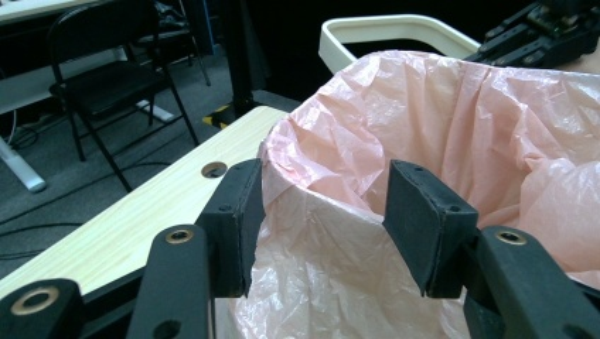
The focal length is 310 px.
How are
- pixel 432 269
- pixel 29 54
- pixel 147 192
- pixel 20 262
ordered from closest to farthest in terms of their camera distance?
pixel 432 269, pixel 147 192, pixel 20 262, pixel 29 54

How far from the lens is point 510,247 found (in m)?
0.065

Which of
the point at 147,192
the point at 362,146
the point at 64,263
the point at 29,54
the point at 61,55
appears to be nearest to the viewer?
the point at 362,146

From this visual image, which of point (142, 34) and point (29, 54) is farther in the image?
point (29, 54)

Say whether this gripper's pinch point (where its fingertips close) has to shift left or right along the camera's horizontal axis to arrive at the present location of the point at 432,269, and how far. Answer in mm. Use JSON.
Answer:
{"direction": "right", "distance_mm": 23}

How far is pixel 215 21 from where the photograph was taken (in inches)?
94.60

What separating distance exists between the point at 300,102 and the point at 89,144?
122.6 centimetres

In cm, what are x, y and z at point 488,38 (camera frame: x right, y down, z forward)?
(20.3, -14.1, 32.6)

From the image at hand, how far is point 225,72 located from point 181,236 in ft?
8.273

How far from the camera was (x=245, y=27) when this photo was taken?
62.67 inches

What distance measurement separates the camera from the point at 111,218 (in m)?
0.507

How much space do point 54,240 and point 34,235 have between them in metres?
0.104

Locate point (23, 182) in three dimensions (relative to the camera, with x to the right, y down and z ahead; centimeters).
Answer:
(-133.2, 6.3, 146.8)

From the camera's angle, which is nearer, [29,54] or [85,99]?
[85,99]

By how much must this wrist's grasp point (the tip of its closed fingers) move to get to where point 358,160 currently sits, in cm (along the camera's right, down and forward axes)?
(2.8, -1.4, 8.3)

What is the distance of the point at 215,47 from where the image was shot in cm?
254.0

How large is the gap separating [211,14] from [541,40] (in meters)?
2.460

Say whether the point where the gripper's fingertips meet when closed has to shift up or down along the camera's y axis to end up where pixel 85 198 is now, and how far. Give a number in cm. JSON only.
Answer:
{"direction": "down", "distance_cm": 12.6}

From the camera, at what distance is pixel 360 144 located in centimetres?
19.3

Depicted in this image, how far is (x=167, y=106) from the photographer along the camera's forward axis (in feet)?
6.587

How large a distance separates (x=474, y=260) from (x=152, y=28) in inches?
61.35

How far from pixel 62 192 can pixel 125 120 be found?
2.028 feet

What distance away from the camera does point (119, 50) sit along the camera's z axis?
1.783 metres

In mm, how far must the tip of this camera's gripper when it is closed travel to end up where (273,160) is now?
25

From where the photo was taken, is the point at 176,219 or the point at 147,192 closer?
the point at 176,219

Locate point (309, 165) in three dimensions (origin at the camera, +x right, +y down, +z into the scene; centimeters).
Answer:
(0.4, -0.2, 12.5)

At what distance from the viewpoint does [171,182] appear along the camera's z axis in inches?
22.36
